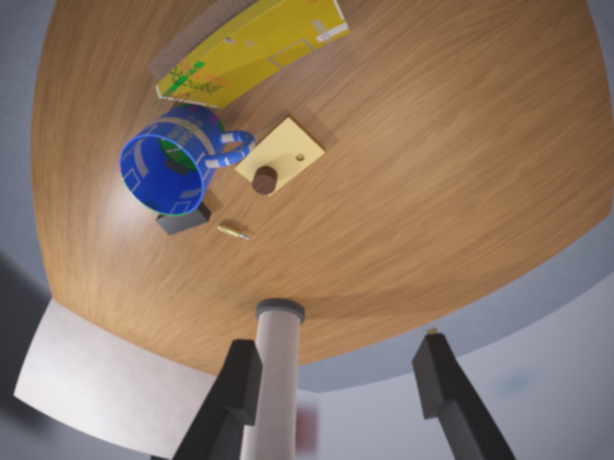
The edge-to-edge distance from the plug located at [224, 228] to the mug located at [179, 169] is 8 cm.
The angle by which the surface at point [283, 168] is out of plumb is 90 deg.
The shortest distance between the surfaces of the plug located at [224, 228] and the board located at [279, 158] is 7 cm.
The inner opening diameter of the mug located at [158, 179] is 8 cm.
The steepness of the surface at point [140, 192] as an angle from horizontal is 89 deg.
